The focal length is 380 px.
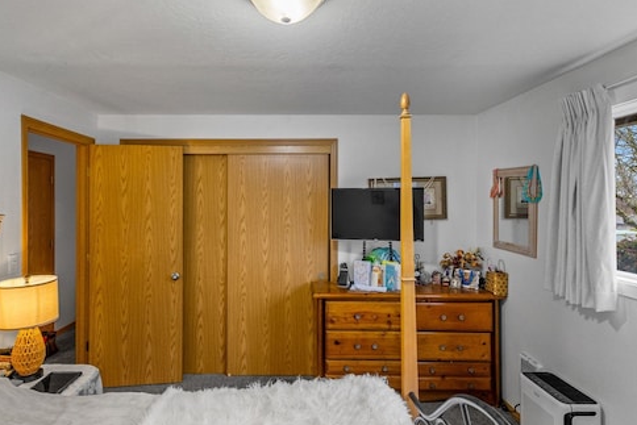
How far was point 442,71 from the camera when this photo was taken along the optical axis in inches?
92.1

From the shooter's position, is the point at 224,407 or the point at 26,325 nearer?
the point at 224,407

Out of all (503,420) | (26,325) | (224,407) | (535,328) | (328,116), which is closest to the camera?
(503,420)

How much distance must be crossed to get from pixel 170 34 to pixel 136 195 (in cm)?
172

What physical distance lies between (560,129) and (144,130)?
3163 millimetres

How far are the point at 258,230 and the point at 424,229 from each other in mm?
1496

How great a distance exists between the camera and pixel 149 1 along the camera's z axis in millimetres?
1409

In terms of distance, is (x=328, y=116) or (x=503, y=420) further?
(x=328, y=116)

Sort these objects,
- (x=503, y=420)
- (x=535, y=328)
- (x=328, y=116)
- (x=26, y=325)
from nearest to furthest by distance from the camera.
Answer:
(x=503, y=420) < (x=26, y=325) < (x=535, y=328) < (x=328, y=116)

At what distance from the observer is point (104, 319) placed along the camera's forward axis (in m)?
3.03

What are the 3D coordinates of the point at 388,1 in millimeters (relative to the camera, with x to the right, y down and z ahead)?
(266, -814, 1485)

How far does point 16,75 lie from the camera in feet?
7.21

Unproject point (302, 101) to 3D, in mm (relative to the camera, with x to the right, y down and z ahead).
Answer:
(-138, -865, 2965)

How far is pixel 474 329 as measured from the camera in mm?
3039

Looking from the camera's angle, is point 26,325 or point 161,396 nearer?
point 161,396

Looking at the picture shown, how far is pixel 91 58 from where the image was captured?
6.42 ft

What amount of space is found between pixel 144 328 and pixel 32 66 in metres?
2.09

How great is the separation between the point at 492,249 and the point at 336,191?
1386mm

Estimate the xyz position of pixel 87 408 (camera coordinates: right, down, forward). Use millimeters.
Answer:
(-942, 797, 1497)

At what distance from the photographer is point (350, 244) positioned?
3459 mm

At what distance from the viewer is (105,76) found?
7.45 ft

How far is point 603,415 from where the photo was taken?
2.13 meters

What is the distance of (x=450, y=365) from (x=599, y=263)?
1.39 meters
